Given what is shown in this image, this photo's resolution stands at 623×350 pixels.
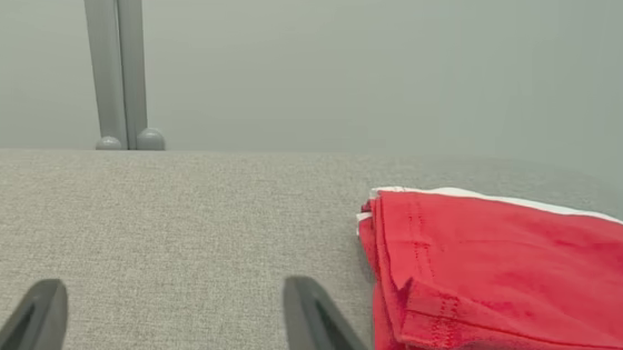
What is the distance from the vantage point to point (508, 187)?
0.439 m

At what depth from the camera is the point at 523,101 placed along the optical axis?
831mm

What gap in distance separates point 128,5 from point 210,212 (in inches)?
17.09

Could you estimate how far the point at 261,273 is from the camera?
294 mm

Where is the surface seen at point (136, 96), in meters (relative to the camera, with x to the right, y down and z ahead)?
(-0.231, -0.109, 0.725)

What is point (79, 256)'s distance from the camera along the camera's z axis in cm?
28.4

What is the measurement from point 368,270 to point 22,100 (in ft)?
1.894

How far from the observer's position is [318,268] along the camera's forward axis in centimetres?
30.6

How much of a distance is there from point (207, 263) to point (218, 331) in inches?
2.06

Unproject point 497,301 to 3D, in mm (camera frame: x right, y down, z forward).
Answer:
(70, 50, 236)

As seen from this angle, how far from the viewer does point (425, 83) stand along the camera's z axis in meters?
0.794

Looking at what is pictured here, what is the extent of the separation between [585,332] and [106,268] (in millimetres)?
211

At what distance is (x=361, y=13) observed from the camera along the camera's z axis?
2.412 ft

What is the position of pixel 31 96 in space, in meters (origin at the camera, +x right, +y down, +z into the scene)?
(-0.367, -0.112, 0.684)

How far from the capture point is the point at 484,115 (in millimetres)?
831

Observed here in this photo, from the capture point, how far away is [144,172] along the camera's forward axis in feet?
1.281
